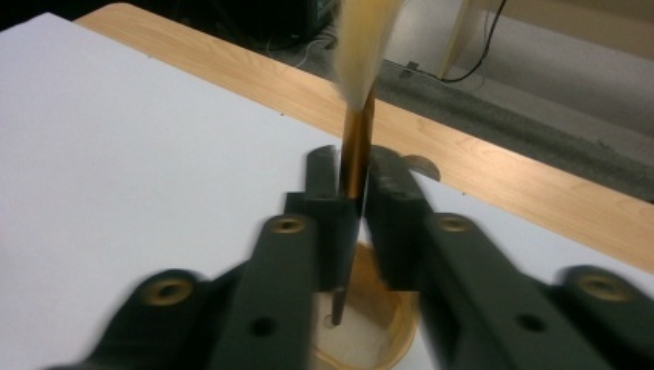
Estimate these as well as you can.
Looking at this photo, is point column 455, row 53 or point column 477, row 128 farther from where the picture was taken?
point column 455, row 53
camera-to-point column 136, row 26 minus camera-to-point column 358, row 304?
25.1 cm
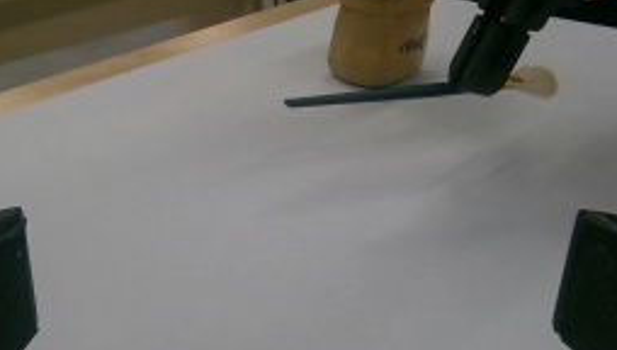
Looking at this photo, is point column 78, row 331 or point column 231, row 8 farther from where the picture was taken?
point column 231, row 8
